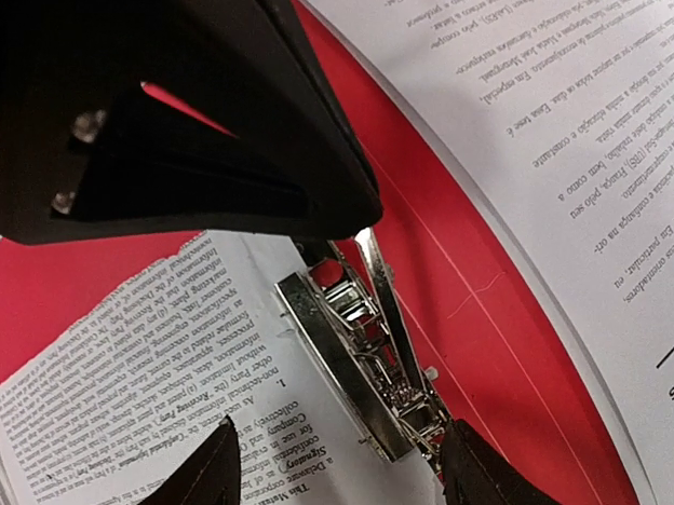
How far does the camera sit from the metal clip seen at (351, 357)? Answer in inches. 4.3
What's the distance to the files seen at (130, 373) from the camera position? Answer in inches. 4.8
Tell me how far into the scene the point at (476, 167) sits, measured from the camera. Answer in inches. 4.5
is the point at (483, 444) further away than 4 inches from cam No.
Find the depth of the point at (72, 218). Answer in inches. 2.2
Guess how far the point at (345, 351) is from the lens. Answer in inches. 4.3
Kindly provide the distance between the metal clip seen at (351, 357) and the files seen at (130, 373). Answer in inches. 3.4
